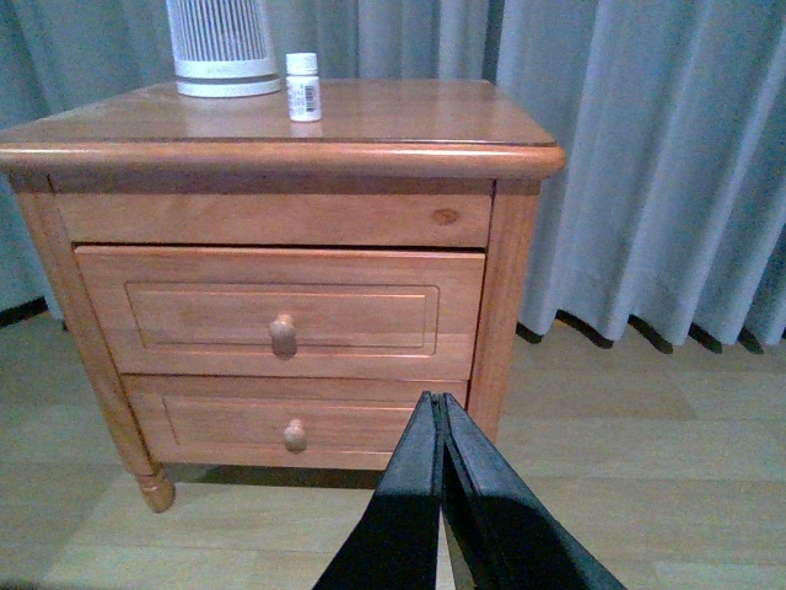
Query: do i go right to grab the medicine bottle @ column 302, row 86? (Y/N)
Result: N
